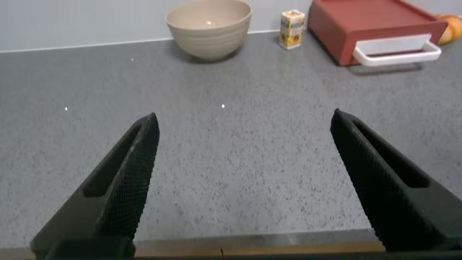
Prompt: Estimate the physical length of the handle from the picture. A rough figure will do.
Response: 16 cm

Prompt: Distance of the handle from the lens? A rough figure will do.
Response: 47 cm

